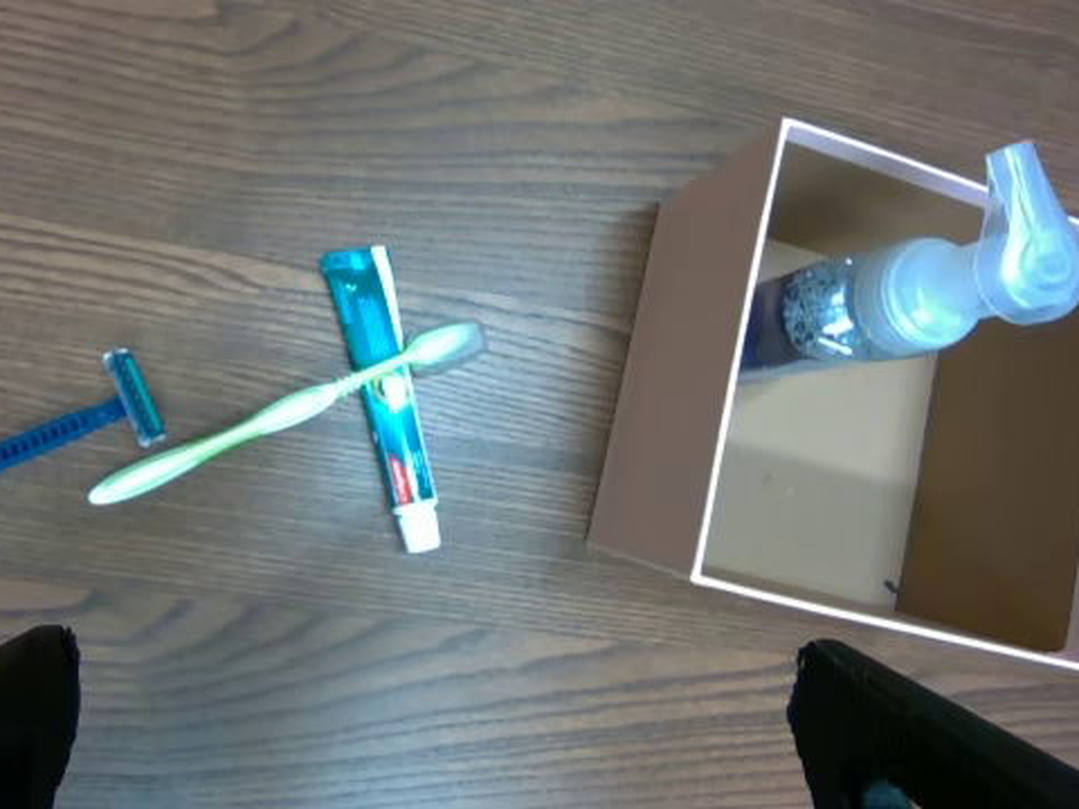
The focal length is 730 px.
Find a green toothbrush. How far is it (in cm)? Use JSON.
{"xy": [446, 347], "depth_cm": 33.9}
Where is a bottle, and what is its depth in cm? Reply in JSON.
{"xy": [884, 304], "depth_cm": 25.9}
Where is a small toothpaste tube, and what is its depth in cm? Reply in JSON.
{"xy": [356, 268], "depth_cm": 34.8}
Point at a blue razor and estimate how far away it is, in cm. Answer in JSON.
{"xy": [21, 448], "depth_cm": 31.6}
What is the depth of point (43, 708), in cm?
8.7
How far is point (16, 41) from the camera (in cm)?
33.3
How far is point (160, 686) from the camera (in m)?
0.327
